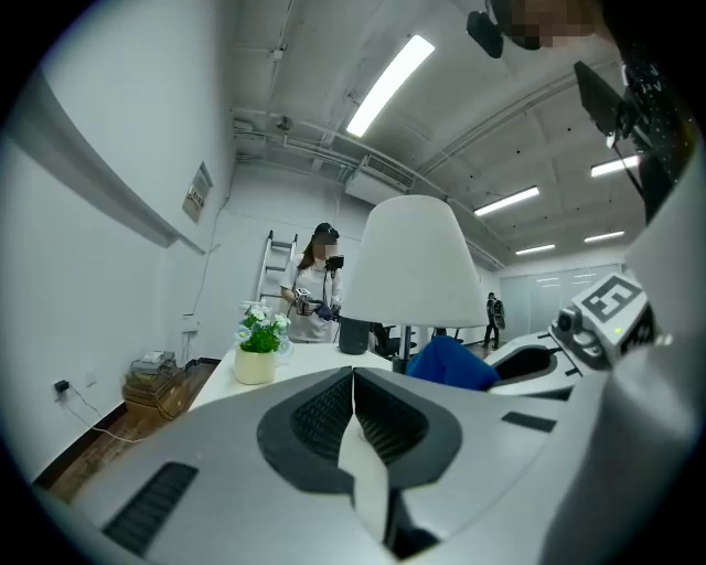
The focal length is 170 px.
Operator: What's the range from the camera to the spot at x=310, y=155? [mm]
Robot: 2206 mm
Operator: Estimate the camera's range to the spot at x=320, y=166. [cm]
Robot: 246.5 cm
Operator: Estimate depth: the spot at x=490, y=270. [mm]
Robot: 4985 mm
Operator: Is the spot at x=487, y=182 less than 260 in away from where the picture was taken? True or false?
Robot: true
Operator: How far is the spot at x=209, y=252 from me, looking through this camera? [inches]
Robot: 73.8 in
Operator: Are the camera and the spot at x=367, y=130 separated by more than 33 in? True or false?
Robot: true
